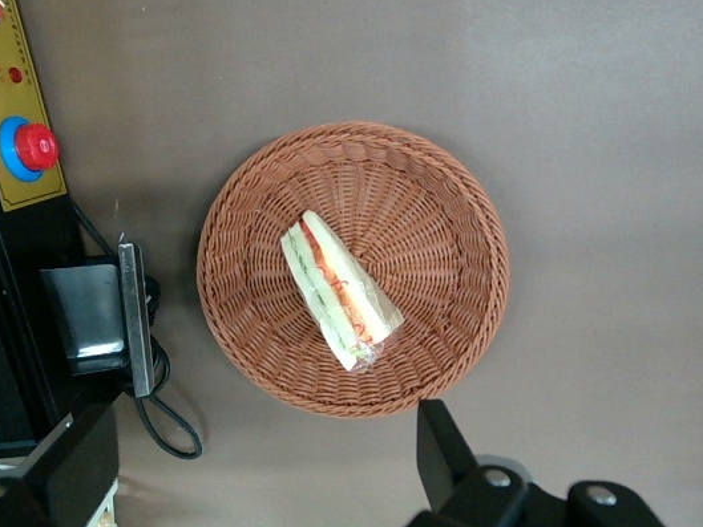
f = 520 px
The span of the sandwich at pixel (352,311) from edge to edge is 60 mm.
